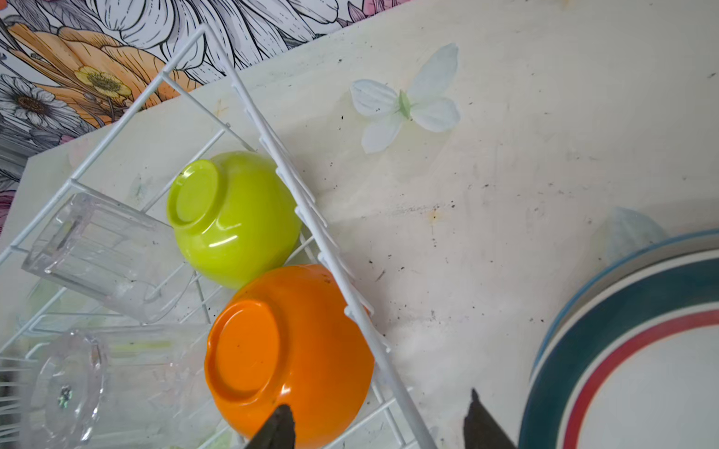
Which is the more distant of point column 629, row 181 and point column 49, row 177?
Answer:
Point column 49, row 177.
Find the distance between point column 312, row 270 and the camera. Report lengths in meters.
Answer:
0.201 meters.
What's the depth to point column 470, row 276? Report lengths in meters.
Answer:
0.209 meters.
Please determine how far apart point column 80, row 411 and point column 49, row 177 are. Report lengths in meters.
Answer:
0.574 meters.
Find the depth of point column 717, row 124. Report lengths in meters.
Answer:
0.174 meters.
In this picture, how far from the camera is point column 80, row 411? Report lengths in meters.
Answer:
0.180 meters.
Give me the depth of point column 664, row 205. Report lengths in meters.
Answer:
0.173 meters.
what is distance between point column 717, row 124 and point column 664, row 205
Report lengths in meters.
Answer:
0.054 meters.
